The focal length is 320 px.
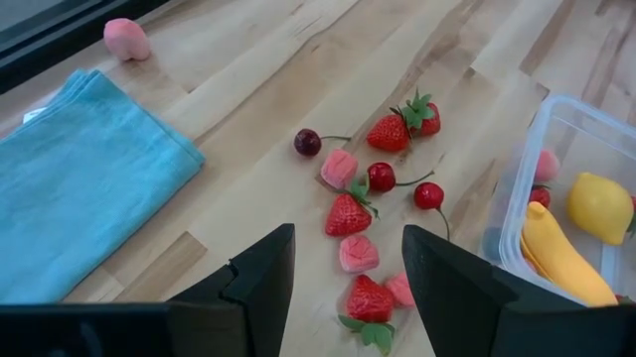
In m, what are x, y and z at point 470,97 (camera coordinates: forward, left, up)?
(0.337, -0.157, 0.090)

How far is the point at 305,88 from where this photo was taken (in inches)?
12.01

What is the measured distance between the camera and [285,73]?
308mm

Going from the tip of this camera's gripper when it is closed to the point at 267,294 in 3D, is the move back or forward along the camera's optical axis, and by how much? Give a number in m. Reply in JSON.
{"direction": "back", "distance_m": 0.037}

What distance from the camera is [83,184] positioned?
22.8cm

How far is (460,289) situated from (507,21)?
0.45m

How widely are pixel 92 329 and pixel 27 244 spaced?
0.24m

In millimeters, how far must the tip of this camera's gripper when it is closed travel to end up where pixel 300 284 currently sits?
141

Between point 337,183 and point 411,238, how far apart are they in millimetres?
160

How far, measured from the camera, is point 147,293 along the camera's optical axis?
0.714 ft

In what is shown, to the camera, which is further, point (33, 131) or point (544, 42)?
point (544, 42)

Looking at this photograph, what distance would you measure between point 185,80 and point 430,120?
0.22 m

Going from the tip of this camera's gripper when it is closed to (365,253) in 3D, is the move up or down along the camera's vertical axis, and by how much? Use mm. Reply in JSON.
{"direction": "down", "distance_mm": 31}

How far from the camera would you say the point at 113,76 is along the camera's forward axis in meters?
0.28

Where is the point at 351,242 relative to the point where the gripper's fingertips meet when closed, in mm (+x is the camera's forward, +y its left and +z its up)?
(126, -12, -24)

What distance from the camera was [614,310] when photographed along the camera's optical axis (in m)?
0.04

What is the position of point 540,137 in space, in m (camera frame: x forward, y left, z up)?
(0.242, -0.167, 0.035)

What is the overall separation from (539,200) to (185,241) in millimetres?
279

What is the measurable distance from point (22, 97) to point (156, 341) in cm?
32.2

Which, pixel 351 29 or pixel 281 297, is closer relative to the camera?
pixel 281 297

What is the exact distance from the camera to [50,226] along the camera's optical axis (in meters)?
0.21

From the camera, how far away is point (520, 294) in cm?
6.1

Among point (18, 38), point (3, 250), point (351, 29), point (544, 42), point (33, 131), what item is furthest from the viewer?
point (544, 42)

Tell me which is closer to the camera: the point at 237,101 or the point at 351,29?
the point at 237,101

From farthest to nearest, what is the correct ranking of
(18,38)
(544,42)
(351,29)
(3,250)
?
1. (544,42)
2. (351,29)
3. (18,38)
4. (3,250)

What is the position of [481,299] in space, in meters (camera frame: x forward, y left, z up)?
(0.063, -0.032, -0.023)

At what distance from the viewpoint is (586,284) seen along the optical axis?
0.23m
